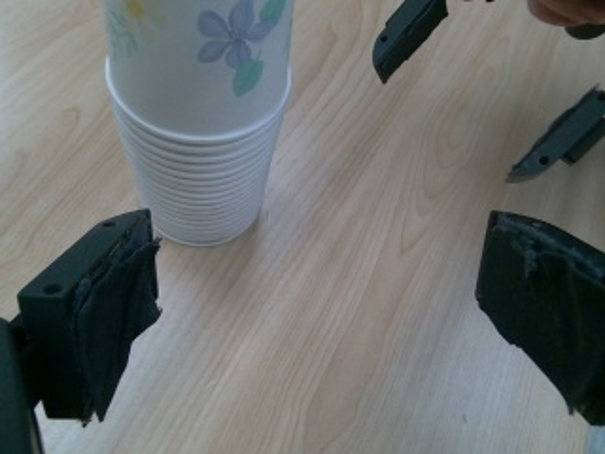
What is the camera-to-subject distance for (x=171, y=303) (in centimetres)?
21.0

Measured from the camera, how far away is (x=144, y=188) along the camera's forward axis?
7.41 inches

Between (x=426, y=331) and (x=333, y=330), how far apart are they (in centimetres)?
5.4

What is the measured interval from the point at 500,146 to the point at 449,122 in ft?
0.135

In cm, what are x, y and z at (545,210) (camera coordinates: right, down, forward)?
(16.7, -1.1, 29.2)

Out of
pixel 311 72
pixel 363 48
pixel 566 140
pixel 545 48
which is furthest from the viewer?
pixel 545 48

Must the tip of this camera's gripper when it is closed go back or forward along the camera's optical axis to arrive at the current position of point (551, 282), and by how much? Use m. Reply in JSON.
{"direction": "back", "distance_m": 0.030}

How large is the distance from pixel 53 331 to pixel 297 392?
16.0 centimetres

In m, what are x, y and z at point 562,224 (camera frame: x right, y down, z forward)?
(0.177, -0.002, 0.290)

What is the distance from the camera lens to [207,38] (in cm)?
11.5

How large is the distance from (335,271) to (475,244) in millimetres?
96

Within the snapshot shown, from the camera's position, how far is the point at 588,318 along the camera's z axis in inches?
2.88

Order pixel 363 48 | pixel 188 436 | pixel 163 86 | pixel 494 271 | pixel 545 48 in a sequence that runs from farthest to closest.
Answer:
pixel 545 48 > pixel 363 48 > pixel 188 436 > pixel 163 86 > pixel 494 271

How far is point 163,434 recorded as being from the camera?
0.183 metres

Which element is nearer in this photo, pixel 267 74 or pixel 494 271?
pixel 494 271

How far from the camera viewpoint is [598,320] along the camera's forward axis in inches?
2.82

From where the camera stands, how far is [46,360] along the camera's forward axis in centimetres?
6.5

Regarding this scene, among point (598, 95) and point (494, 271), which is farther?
point (598, 95)

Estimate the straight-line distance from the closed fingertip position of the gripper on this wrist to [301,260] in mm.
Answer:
126

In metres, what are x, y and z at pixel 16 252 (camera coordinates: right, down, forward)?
(-0.150, 0.013, 0.204)

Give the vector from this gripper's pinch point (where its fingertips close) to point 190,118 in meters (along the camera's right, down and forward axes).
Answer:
(-0.041, -0.039, 0.027)

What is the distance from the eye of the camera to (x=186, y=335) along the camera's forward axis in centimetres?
20.5

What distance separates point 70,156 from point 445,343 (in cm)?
24.2

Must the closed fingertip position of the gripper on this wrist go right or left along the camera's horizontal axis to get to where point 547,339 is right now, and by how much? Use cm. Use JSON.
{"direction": "right", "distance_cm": 4.6}

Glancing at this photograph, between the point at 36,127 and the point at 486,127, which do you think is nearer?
the point at 36,127

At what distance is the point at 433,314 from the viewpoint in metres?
0.239

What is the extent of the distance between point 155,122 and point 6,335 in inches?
3.85
